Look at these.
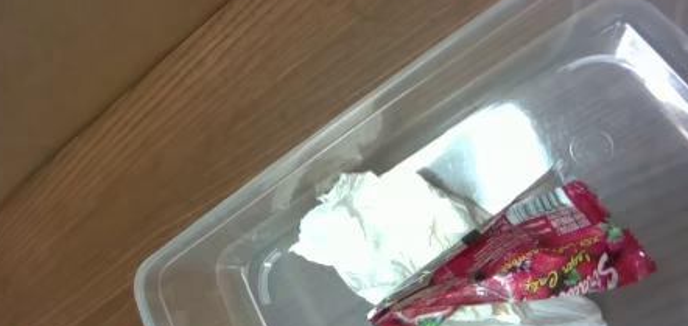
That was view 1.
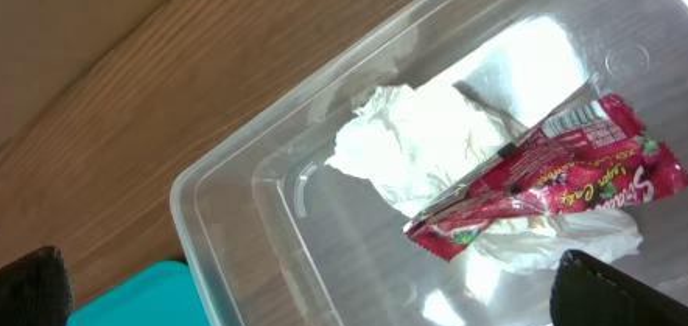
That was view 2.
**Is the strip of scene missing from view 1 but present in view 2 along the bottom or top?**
bottom

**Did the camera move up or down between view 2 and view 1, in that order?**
up

